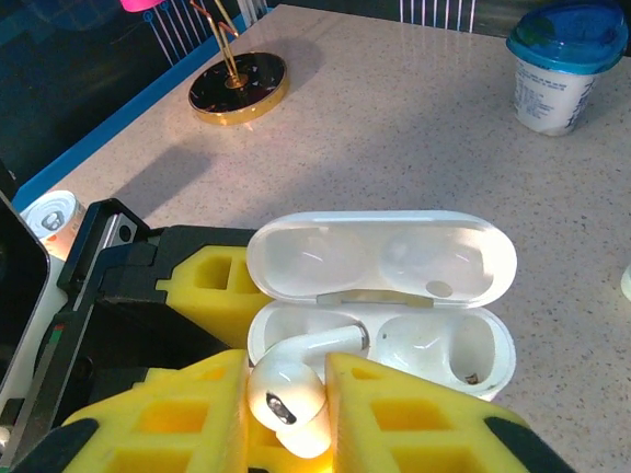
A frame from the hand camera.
**If this photo were flipped top-to-bottom, which side of the earbud near (286, 391) would the lid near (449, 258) be on: right or left?**
Right.

**For a loop over y counting up from 0 in top-left-origin pixel coordinates, which is reached first, the lid or the earbud near (286, 391)?**
The lid.

**If someone named the wrong side of the earbud near (286, 391) for the lid from the camera's view, which side would the error say: left or right?**
Left.

